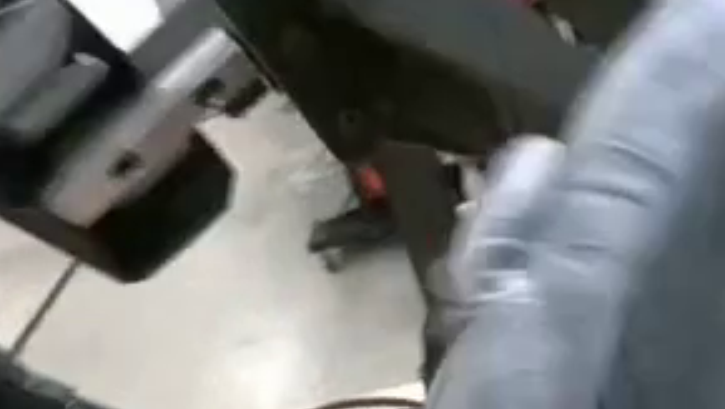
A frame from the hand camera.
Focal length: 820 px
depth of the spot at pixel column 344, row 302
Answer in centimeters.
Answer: 268.4 centimeters
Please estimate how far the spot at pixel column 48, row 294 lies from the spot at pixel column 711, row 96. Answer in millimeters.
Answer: 3686 millimeters
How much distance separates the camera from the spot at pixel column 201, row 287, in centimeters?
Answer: 315.2 centimeters
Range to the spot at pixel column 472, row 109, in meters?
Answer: 0.132 meters
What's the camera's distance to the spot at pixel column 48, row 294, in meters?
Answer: 3.471 meters
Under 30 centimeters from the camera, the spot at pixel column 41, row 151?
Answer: yes
